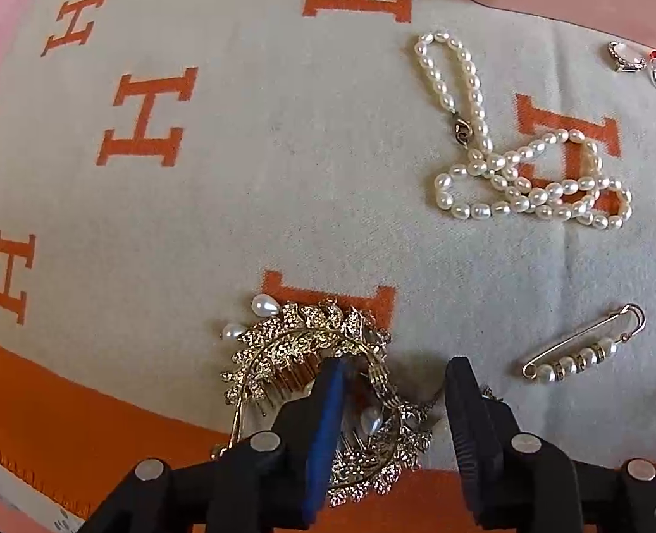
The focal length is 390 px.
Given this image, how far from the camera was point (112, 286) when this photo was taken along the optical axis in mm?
144

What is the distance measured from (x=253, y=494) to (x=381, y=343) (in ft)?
0.239

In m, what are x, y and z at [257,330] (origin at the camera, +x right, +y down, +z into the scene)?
(-0.025, 0.022, 0.132)

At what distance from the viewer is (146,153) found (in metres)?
0.145

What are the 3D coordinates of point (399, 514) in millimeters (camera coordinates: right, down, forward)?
(23, 91, 121)

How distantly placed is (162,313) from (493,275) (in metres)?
0.121

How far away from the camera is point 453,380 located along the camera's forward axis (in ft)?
0.339

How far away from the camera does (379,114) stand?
0.430ft

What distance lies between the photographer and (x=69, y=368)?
0.147 m

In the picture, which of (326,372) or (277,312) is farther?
(277,312)

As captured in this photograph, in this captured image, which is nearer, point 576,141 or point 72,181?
point 576,141

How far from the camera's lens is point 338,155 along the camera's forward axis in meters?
0.132

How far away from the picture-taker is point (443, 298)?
124 millimetres

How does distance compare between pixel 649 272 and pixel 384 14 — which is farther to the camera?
pixel 384 14

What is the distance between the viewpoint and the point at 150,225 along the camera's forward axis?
14.2cm

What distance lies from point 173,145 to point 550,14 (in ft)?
0.547
